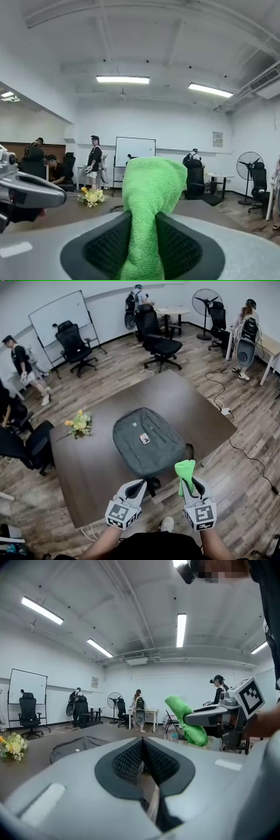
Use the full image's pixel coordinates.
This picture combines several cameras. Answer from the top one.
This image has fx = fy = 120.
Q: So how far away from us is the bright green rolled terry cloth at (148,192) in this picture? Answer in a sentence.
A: The bright green rolled terry cloth at (148,192) sits 0.10 metres from the camera.
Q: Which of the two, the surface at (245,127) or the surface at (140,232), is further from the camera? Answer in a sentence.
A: Of the surface at (245,127) and the surface at (140,232), the more remote from the camera is the surface at (245,127).
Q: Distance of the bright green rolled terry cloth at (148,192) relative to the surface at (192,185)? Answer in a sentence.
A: A string stretched from the surface at (192,185) to the bright green rolled terry cloth at (148,192) would measure 2.07 metres.
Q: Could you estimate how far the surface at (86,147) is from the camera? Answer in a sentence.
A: The depth of the surface at (86,147) is 3.67 metres.
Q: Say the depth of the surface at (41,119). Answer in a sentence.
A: The z-distance from the camera to the surface at (41,119) is 3.80 metres.
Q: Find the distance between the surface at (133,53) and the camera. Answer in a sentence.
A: Looking through the camera, the surface at (133,53) is about 2.39 metres away.
